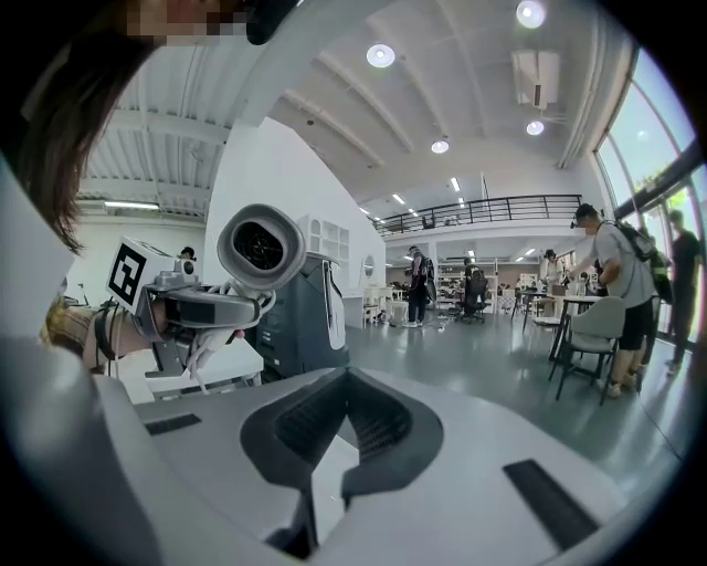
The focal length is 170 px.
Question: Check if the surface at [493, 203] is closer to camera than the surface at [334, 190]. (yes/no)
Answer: No

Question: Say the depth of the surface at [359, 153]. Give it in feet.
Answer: 17 feet

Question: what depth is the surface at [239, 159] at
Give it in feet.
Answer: 4 feet

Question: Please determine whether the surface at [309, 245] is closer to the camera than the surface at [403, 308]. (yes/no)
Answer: Yes

